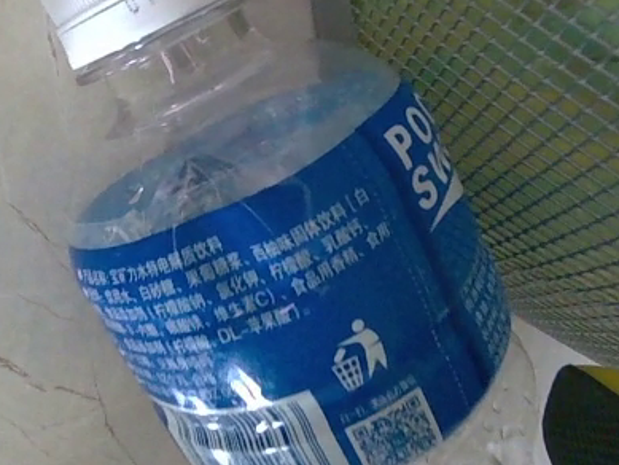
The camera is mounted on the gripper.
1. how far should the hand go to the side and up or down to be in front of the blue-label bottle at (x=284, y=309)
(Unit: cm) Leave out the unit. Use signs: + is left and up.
[-0.6, 2.3]
